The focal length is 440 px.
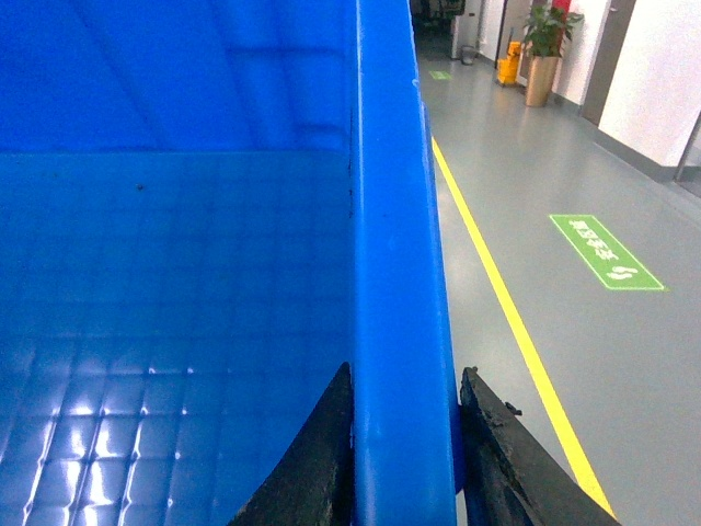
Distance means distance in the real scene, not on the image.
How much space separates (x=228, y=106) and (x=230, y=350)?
13.7cm

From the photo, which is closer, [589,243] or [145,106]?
[145,106]

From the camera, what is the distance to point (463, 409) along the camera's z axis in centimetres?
8.4

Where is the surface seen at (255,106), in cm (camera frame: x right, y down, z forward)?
(-5.8, -9.4, 24.9)

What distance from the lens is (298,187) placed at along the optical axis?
0.278 m

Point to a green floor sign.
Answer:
(606,250)

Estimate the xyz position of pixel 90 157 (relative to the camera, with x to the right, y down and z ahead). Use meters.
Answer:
(-0.176, -0.075, 0.287)

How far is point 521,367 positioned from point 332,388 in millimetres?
1545

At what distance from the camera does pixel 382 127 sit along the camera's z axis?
10.0cm

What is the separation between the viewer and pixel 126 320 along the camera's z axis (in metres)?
0.246

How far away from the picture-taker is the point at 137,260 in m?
0.261

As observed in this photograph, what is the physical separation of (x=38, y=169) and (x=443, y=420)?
1.051ft

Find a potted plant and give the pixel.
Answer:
(547,48)

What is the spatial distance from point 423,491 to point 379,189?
5.7 cm

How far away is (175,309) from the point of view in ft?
0.815

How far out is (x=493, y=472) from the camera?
7.1cm

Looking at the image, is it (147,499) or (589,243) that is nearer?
(147,499)

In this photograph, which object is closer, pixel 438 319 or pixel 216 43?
pixel 438 319

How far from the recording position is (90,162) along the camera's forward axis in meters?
0.286
